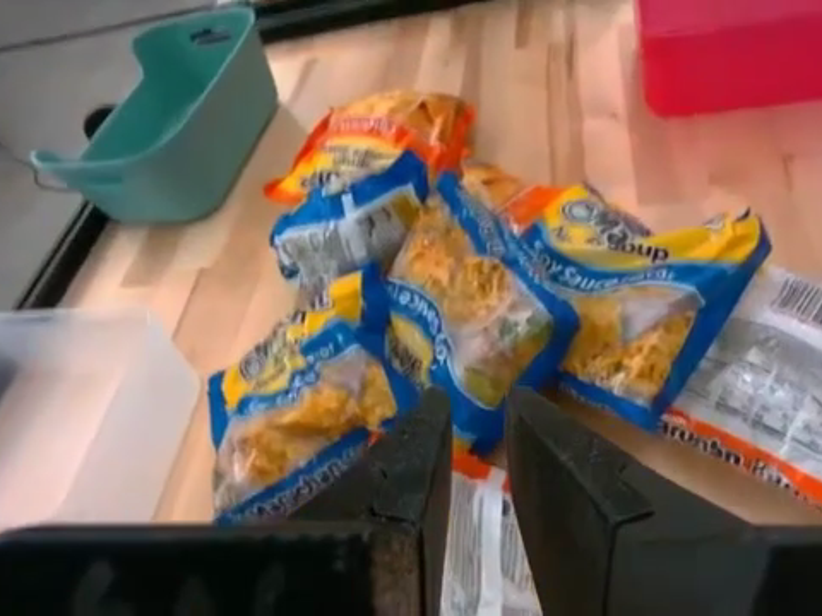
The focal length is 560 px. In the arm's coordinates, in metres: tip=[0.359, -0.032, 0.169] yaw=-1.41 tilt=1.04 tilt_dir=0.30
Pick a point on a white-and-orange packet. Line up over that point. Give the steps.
White-and-orange packet: at (478, 548)
Where the gripper would land: (545, 598)
Gap right in the image ≈ -0.022 m
Gap up in the image ≈ 0.013 m
Image right, in the arm's axes = (cos(yaw), sin(yaw)) = (cos(-1.41), sin(-1.41)) = (0.160, -0.987)
Image up, in the arm's axes = (-sin(yaw), cos(yaw)) = (0.987, 0.160)
Move = gap right × image right + gap up × image up = -0.022 × (0.160, -0.987) + 0.013 × (0.987, 0.160) = (0.009, 0.024) m
Goal = tip + move = (0.359, -0.032) + (0.009, 0.024) = (0.368, -0.008) m
Distance to move = √(0.009² + 0.024²) = 0.026 m
Lined up before the move (within 0.02 m)? 0.026 ≥ 0.02, so no
